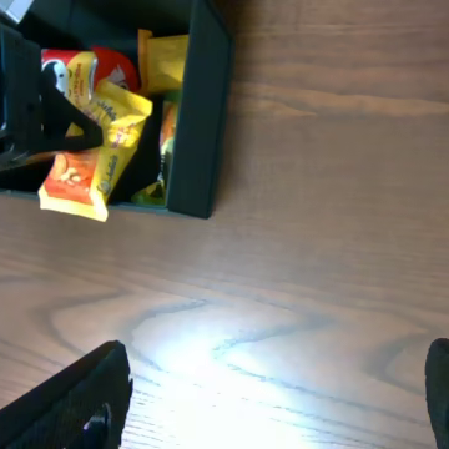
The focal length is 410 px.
Query: How far off is the container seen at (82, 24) from the hand's fingertips?
Result: Something like 41.2 cm.
Query: The yellow Apollo cake packet seen at (85, 172) — depth?
Result: Roughly 31.2 cm.
Query: How big is the sideways gap from the hand to the yellow Apollo cake packet seen at (85, 172), and which way?
Result: Around 14.6 cm to the left.
